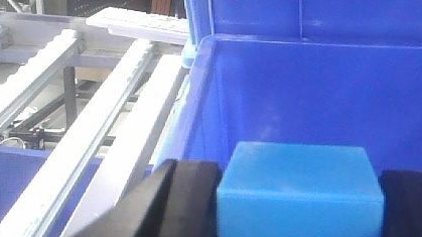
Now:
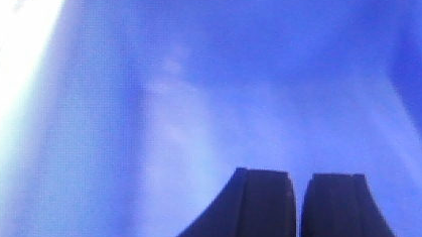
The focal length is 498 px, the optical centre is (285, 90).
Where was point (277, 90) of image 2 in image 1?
hidden
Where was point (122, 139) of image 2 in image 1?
hidden
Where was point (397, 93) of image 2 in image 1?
out of view
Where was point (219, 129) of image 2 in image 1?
hidden
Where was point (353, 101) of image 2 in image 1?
out of view
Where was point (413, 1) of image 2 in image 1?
out of view
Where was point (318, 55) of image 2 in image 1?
[406, 146]
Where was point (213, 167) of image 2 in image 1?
out of view
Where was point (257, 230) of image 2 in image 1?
on the gripper
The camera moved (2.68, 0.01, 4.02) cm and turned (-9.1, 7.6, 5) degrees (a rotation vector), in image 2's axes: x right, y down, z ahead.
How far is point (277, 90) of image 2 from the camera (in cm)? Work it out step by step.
In image 1: hidden, so can't triangulate
Depth by eye ~ 57.3 cm
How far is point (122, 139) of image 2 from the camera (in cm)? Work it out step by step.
In image 1: hidden, so can't triangulate
Depth by eye ~ 47.8 cm
